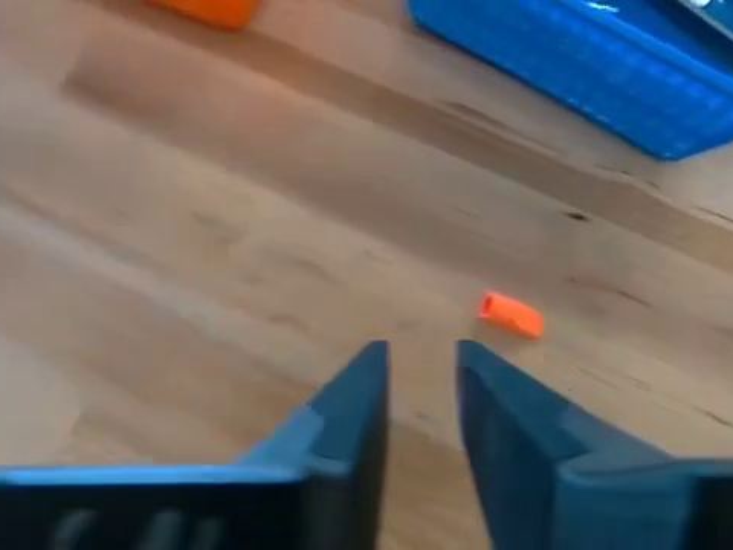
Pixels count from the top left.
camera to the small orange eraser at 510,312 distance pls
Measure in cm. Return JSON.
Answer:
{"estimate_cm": 17.6}
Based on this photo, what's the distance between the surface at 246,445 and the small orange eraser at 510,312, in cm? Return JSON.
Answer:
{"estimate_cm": 10.3}
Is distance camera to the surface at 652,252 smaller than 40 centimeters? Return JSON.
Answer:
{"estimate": true}
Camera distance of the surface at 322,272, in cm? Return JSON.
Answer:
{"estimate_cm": 18.5}
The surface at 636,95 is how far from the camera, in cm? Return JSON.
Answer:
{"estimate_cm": 16.6}
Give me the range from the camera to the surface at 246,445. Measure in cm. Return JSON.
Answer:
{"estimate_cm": 17.1}
